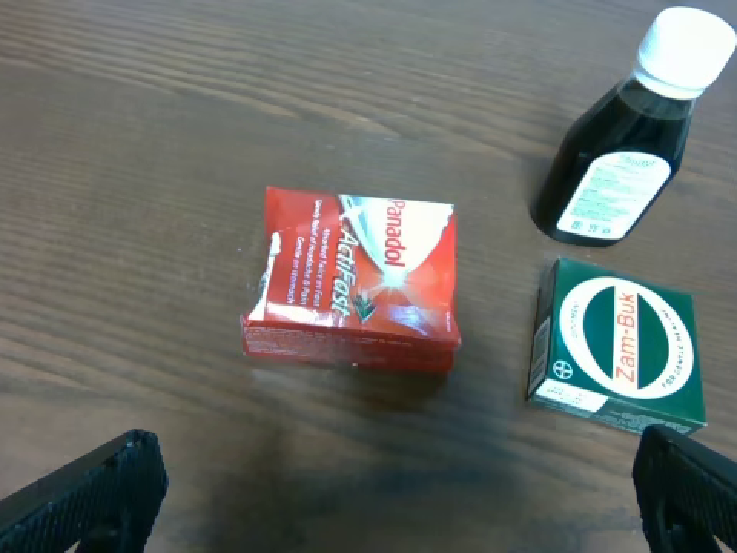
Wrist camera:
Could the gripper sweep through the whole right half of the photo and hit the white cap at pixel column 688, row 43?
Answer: yes
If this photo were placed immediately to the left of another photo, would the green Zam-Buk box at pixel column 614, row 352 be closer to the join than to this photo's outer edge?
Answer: yes
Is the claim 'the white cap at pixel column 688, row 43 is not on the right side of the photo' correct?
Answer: no
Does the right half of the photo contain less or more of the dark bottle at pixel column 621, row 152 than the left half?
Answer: more
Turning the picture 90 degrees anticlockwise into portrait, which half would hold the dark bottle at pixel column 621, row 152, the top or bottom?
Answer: top
